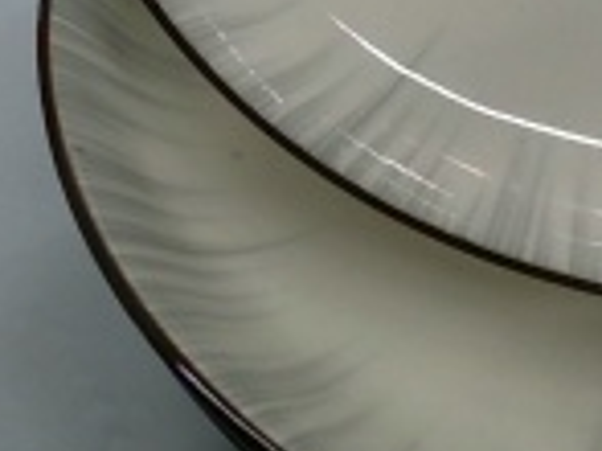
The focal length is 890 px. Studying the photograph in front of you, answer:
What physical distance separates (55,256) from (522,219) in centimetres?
7.5

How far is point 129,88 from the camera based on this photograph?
11.9 centimetres

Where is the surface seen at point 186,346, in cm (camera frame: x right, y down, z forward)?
(-1.2, 1.3, 9.2)

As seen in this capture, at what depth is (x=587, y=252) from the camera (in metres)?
0.120

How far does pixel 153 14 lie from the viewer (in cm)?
12.2

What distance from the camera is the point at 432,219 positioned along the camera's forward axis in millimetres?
120

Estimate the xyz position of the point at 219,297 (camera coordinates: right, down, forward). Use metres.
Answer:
(-0.010, 0.008, 0.104)

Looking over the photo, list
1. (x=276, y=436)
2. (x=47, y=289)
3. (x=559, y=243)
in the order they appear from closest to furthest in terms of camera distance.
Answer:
(x=276, y=436)
(x=559, y=243)
(x=47, y=289)

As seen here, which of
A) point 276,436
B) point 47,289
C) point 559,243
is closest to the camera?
point 276,436

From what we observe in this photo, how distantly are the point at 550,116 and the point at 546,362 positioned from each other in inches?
1.51

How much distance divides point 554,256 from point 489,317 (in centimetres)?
1.3

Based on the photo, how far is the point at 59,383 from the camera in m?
0.135

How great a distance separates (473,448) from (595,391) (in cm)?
1.9

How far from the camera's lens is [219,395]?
88 mm

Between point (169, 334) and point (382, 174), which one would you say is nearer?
point (169, 334)

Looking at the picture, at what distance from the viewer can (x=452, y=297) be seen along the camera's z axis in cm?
11.7

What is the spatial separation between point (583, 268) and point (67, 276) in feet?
0.259

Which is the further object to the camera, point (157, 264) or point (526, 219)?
point (526, 219)

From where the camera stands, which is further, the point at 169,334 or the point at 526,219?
the point at 526,219

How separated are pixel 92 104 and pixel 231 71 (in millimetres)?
21

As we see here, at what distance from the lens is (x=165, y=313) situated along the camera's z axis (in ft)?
0.311

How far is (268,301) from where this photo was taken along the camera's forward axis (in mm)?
108

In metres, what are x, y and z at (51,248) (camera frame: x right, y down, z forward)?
(-0.042, 0.004, 0.146)
